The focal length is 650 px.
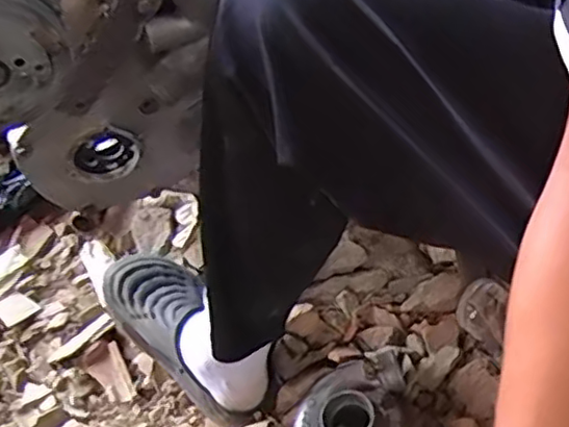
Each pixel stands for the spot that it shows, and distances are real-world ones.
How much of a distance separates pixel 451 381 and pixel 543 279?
1.443ft

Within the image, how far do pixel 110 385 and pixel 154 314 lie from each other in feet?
0.402

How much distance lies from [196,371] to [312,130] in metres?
0.379

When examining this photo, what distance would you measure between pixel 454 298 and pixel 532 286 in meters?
0.484

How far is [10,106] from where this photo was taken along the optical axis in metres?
0.565

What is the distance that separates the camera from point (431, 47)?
45.5 centimetres

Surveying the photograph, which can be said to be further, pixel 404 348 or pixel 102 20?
pixel 404 348

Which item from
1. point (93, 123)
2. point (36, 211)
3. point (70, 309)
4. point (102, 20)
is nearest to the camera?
point (102, 20)

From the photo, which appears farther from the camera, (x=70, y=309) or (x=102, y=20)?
(x=70, y=309)

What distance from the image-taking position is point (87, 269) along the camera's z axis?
100.4 cm

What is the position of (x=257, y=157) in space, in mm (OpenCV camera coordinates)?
(-19, -43, 527)

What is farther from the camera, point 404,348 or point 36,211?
point 36,211

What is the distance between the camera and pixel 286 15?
0.435m

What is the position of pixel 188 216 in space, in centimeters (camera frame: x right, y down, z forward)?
(-13.9, 0.6, 101.8)

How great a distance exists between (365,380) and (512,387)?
0.393 metres

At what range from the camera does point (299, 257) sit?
1.932 ft

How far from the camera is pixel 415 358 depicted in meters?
0.787

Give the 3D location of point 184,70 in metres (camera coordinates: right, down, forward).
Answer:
(-0.093, -0.138, 0.670)

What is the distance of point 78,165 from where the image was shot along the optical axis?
782 millimetres

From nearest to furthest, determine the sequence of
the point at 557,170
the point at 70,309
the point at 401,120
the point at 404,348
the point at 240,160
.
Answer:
the point at 557,170
the point at 401,120
the point at 240,160
the point at 404,348
the point at 70,309

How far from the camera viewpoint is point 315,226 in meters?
0.564

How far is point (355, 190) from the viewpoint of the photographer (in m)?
0.493

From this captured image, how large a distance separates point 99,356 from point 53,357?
0.073 meters
